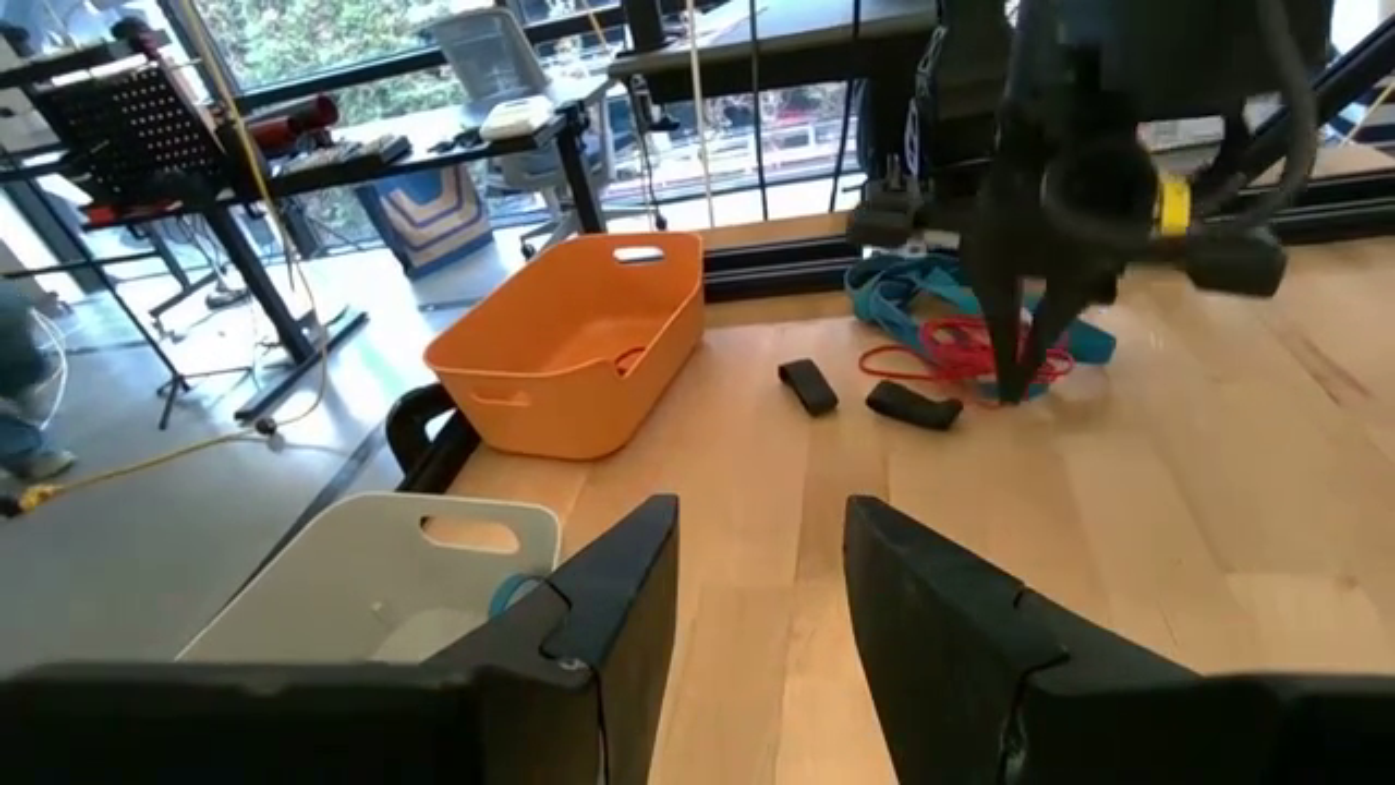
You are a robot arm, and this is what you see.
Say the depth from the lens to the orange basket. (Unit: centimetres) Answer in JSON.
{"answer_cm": 59.4}
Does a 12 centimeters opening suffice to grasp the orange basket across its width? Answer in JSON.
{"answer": false}
